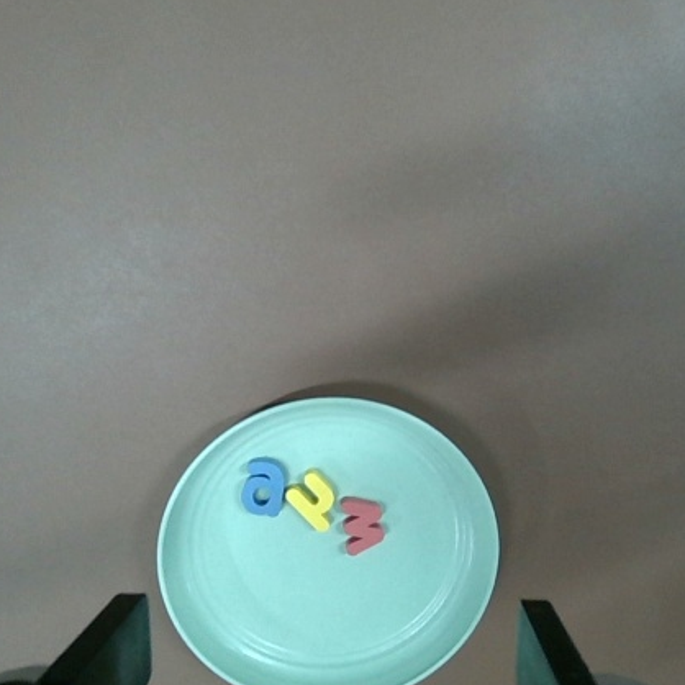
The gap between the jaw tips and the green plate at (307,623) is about twenty-five centimetres.
